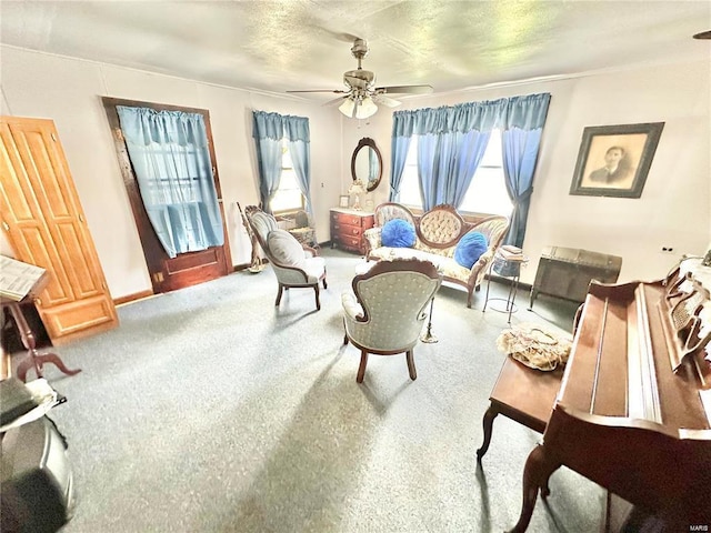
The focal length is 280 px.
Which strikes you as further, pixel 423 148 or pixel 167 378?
pixel 423 148

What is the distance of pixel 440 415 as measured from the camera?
6.06 ft

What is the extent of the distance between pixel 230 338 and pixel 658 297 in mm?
3084

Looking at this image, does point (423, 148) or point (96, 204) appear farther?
point (423, 148)

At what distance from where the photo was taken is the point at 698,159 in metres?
2.52

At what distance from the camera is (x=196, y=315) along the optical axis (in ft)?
9.79

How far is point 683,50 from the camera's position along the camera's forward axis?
2.20 meters

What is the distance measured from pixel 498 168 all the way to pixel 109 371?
459 cm

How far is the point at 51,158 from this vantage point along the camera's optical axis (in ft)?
7.25

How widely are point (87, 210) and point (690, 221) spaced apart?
5840mm

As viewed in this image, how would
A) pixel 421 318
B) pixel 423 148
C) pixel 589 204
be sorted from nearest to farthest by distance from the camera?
pixel 421 318, pixel 589 204, pixel 423 148

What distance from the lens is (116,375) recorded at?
2143 millimetres

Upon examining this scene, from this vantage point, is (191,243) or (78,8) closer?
(78,8)

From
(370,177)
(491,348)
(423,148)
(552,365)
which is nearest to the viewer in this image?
(552,365)

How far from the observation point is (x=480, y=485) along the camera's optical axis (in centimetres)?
145

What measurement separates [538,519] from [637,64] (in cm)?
371

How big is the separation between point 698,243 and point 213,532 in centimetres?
431

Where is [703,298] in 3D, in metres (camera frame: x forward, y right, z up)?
(1.22, 1.52, -0.14)

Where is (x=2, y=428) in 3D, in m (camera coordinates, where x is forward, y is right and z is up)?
(1.16, -1.46, -0.67)

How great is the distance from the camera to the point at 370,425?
1.78 metres

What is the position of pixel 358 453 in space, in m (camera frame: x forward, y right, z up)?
(1.60, 0.02, -1.07)

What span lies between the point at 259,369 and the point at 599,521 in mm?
2163

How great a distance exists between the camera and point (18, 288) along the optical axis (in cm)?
192
